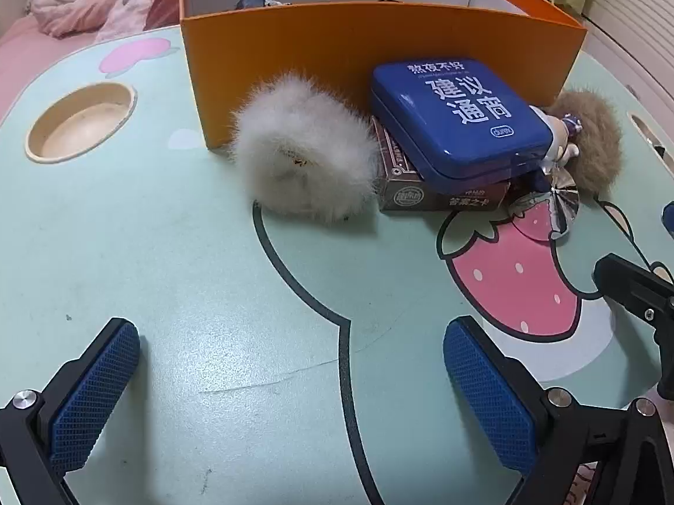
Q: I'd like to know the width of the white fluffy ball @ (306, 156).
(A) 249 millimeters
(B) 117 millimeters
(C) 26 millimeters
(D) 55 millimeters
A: D
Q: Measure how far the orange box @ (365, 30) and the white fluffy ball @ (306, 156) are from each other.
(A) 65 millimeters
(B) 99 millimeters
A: A
